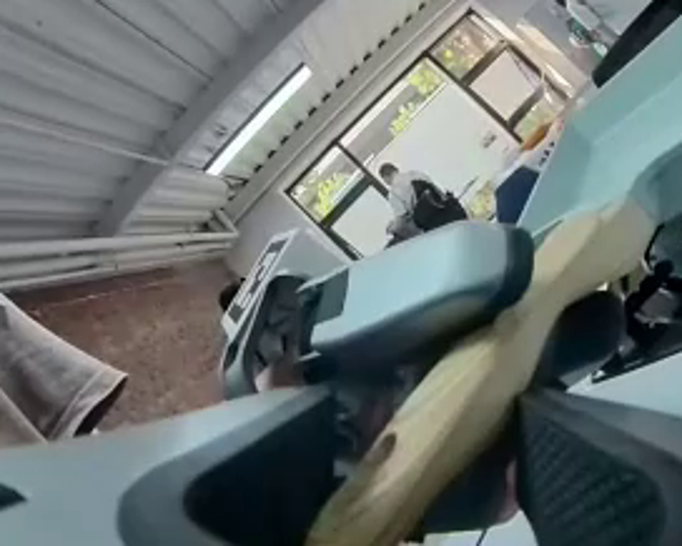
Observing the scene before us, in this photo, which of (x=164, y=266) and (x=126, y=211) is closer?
(x=126, y=211)

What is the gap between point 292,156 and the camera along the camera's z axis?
4.28m

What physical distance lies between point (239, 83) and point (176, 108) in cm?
50.9

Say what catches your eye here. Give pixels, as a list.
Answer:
- handle (450,409)
- pan (650,108)

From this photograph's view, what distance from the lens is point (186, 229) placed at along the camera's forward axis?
4.32 meters

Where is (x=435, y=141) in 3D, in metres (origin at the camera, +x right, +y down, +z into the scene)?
(1.022, -1.461, 3.945)

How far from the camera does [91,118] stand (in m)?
2.11

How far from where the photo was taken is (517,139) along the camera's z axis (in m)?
3.76

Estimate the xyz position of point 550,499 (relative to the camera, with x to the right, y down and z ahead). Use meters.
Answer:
(0.047, 0.058, 0.079)

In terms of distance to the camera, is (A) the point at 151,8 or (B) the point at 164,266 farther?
(B) the point at 164,266

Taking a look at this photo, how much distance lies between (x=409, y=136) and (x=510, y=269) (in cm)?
425.3

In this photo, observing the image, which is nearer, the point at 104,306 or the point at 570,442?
the point at 570,442

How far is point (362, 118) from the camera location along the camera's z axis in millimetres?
4056

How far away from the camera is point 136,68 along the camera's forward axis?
2.04 metres

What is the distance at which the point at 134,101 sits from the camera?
2.26 meters

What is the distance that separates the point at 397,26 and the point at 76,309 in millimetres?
4200

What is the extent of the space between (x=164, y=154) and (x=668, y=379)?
3236 mm

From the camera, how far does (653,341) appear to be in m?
0.18
